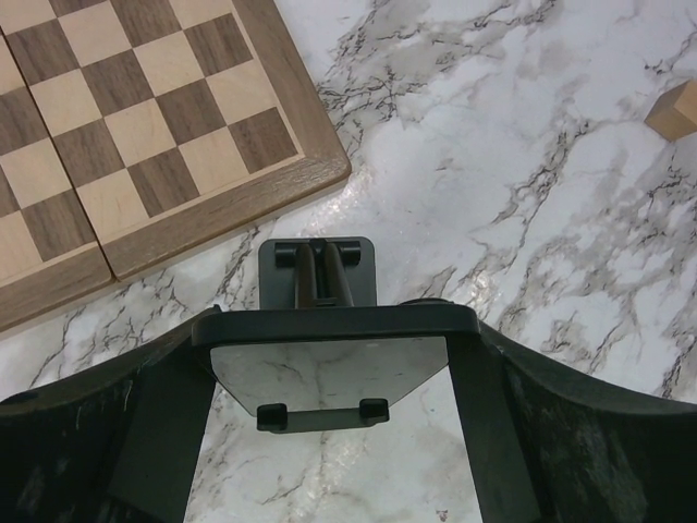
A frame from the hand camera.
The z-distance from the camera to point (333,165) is 24.6 cm.
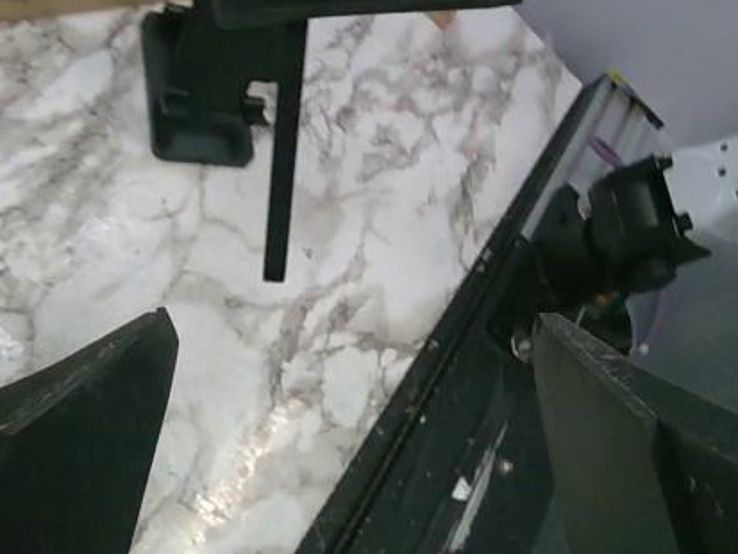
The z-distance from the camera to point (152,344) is 13.8 cm.
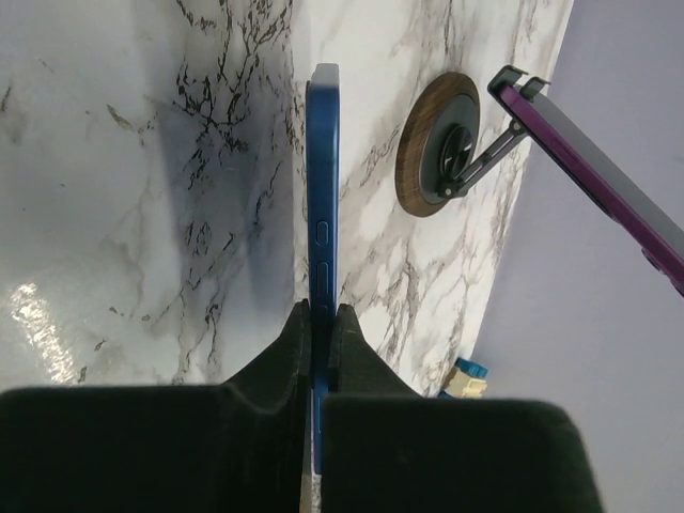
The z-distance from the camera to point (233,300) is 19.1 cm.
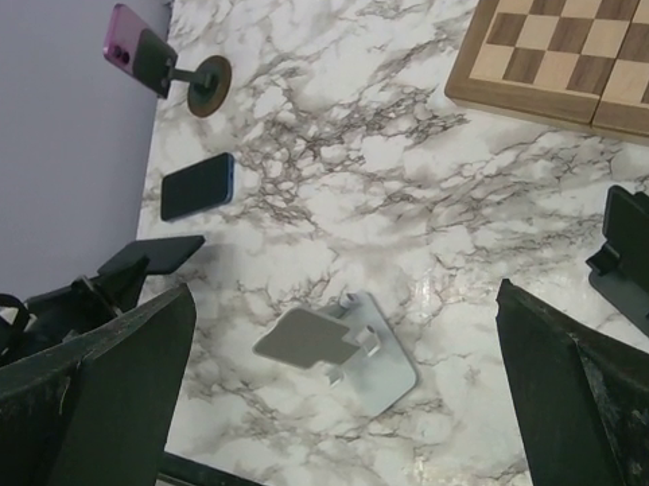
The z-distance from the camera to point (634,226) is 29.6 cm.
